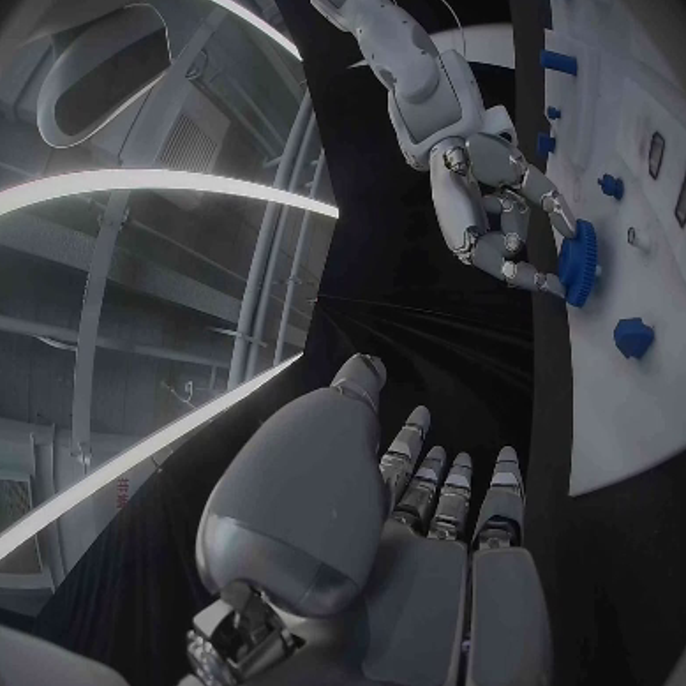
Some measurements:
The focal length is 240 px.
The vector from the surface at <313, 348> to the surface at <238, 260> has a length of 4.9 feet.
The surface at <501, 330> is at a depth of 3.4 feet.
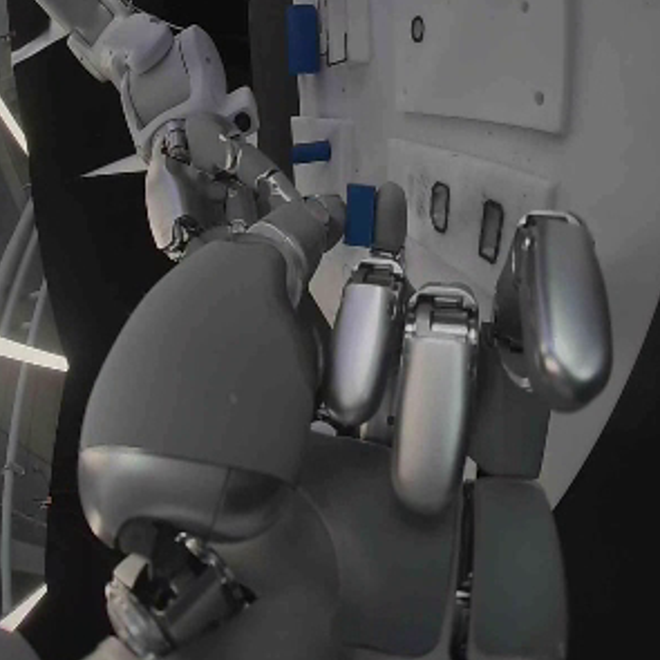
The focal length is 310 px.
The vector from the surface at <83, 312> to the surface at <61, 88> has a length of 3.0 feet.
The surface at <444, 95> is at a depth of 0.4 feet.
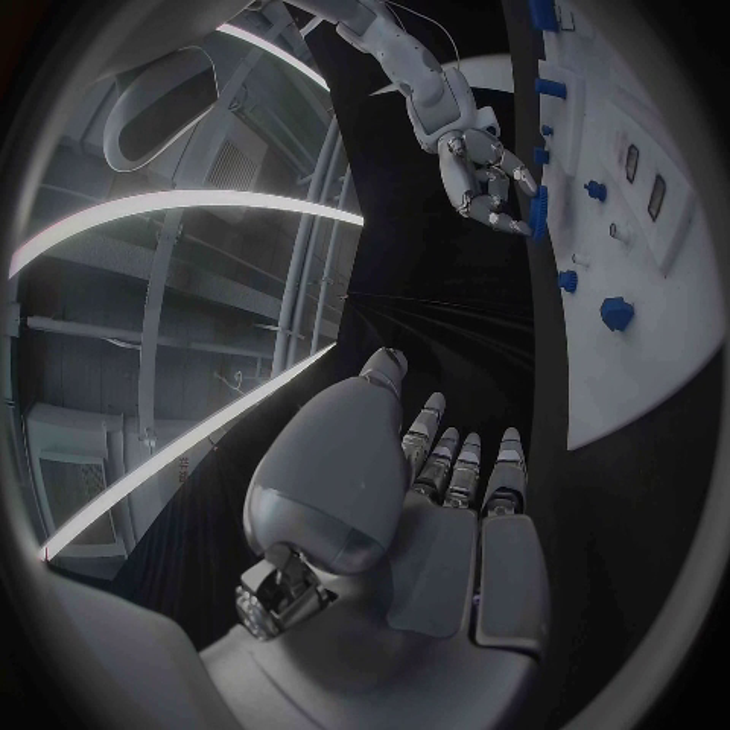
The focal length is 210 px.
The vector from the surface at <269, 336> to the surface at <432, 274> has a length of 6.5 feet.
The surface at <412, 148> is at a depth of 3.5 feet.
